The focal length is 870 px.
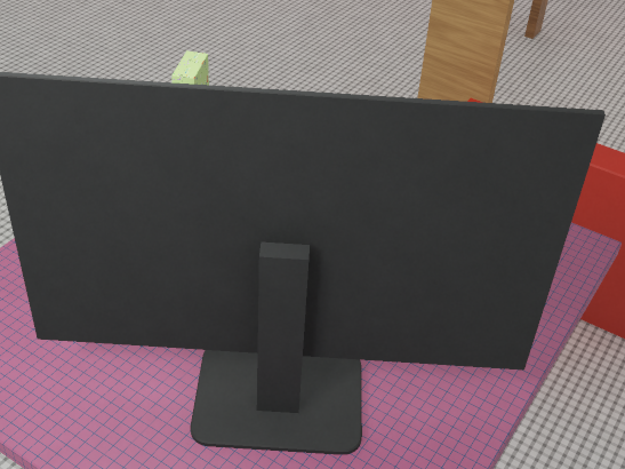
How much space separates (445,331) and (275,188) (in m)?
0.293

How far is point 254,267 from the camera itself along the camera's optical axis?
1.002 metres

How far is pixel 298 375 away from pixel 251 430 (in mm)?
98

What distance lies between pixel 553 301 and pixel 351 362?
34.8cm

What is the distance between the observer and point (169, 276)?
101.7 cm

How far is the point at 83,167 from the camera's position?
918mm

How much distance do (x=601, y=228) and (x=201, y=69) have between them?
1185 mm

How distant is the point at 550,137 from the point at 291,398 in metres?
0.472

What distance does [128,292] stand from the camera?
103.7 cm

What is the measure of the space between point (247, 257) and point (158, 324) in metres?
0.163

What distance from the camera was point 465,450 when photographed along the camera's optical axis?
1.114 meters

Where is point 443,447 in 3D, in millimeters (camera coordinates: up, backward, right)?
(-273, -1115, 168)

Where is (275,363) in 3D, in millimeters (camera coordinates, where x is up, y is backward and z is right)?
(-158, -1070, -45)

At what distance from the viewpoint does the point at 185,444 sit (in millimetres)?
1098

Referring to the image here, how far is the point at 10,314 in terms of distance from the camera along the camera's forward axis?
125.2 cm

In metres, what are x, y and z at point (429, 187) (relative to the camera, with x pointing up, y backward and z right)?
(0.050, -0.918, 0.123)

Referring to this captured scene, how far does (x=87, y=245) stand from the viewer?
99.0cm

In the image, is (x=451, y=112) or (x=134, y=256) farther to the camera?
(x=134, y=256)

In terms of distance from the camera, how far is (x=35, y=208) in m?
0.958
